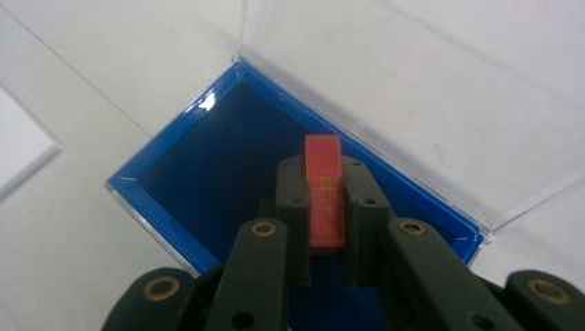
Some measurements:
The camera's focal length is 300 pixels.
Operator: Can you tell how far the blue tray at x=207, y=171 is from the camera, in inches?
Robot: The depth is 5.1 inches.
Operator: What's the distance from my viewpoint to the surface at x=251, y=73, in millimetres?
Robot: It's roughly 142 millimetres from the lens.
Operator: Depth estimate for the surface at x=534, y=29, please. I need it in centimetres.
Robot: Roughly 17.3 centimetres.
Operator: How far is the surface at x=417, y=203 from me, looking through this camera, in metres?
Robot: Somewhere near 0.122 metres.
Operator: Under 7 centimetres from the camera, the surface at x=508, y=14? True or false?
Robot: false
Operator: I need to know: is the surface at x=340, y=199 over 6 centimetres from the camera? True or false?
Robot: true
